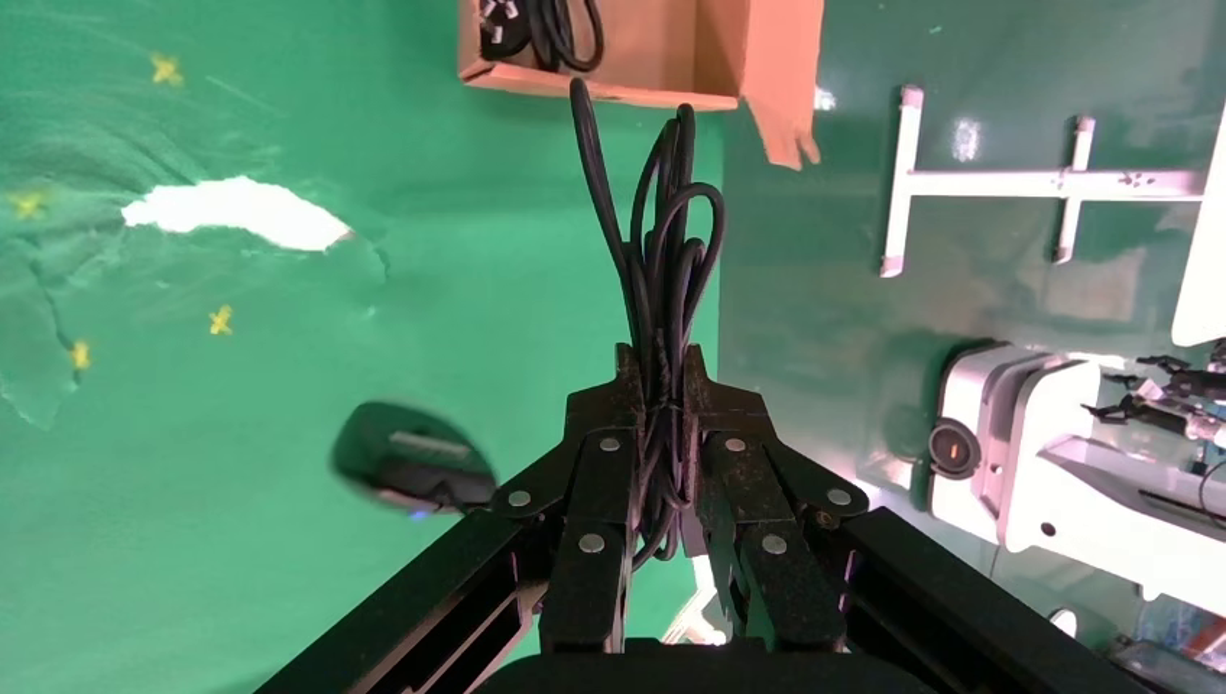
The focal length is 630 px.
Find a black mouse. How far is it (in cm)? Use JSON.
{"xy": [412, 460], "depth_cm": 41.0}
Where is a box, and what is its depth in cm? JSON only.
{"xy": [722, 44], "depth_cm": 43.9}
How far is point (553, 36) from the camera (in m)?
0.375
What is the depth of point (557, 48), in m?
0.379
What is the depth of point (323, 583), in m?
0.397
